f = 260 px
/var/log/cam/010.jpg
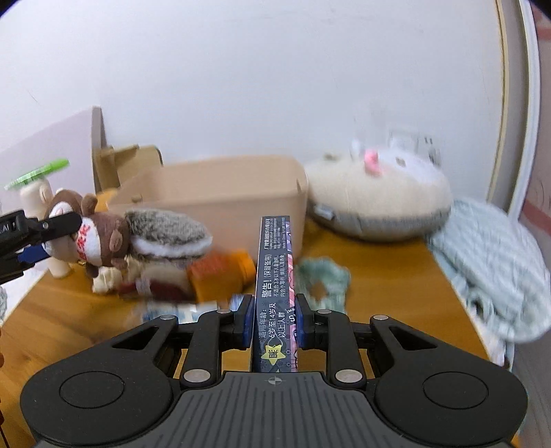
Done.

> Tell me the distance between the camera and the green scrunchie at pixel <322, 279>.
The camera is 0.287 meters from the green scrunchie at pixel <322, 279>.
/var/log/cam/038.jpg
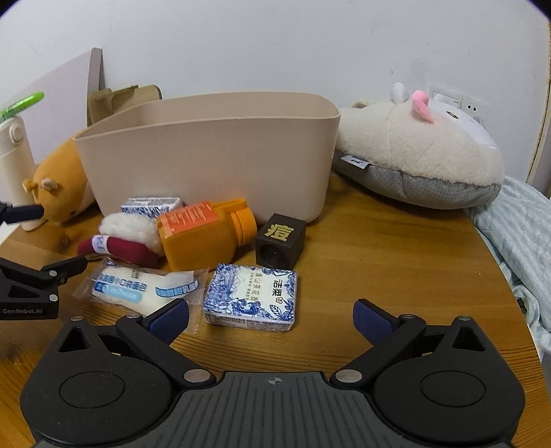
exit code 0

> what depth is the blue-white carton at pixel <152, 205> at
0.219 meters, roughly.
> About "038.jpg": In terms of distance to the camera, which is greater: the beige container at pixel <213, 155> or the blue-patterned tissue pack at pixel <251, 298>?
I'd go with the beige container.
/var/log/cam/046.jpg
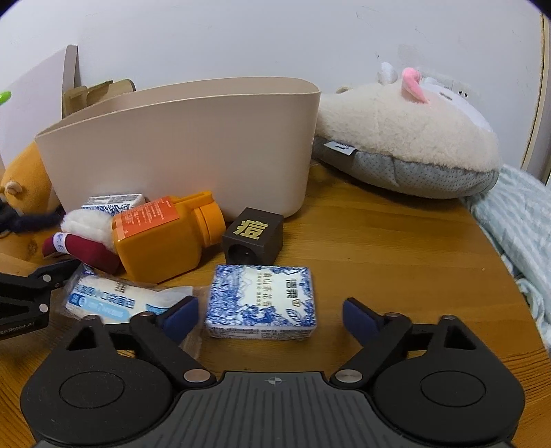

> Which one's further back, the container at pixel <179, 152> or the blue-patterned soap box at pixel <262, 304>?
That would be the container.
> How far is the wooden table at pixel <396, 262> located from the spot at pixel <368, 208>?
Around 0.080 meters, point to point.
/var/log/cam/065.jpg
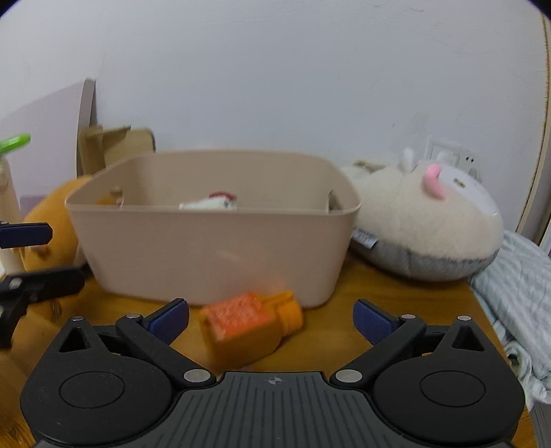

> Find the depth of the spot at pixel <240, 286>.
Maybe 0.218 meters.
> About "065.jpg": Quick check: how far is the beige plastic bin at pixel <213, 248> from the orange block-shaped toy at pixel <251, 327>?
It comes to 0.066 meters.
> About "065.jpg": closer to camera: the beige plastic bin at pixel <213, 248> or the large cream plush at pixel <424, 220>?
That's the beige plastic bin.
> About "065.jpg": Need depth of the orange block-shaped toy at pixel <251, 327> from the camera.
Approximately 0.178 meters.
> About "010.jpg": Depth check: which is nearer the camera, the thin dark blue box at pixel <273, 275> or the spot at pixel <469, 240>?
The nearer one is the thin dark blue box at pixel <273, 275>.
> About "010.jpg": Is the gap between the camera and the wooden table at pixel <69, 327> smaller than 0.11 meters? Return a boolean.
false
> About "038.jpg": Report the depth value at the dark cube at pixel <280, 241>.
About 0.204 meters.
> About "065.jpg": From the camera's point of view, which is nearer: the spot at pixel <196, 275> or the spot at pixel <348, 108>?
The spot at pixel <196, 275> sits closer.
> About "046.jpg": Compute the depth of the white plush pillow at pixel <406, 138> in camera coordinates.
That's 0.206 meters.
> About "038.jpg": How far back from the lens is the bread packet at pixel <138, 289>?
The depth is 0.176 meters.
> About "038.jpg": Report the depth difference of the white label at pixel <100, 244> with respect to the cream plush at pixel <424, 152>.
Estimated -0.036 meters.
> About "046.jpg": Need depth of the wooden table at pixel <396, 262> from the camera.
Somewhere near 0.198 meters.
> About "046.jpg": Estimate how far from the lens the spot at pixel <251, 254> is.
The depth is 0.175 meters.
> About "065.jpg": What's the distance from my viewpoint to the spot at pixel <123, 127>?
0.444 meters.
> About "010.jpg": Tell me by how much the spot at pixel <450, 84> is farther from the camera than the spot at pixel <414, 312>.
The spot at pixel <450, 84> is farther by 0.174 meters.
